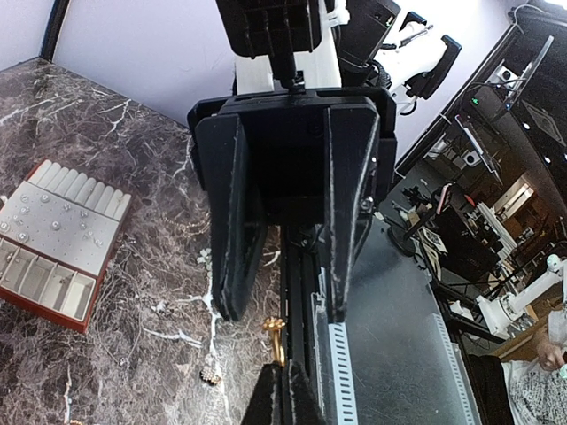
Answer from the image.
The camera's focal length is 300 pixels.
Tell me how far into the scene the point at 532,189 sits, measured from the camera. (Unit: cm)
358.2 centimeters

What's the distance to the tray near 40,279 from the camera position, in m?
0.245 meters

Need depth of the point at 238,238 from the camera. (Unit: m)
0.105 meters

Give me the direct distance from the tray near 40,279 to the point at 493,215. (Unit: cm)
536.5 centimeters

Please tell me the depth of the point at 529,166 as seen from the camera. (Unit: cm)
356.0 centimeters

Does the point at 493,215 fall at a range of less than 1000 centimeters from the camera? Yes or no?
yes

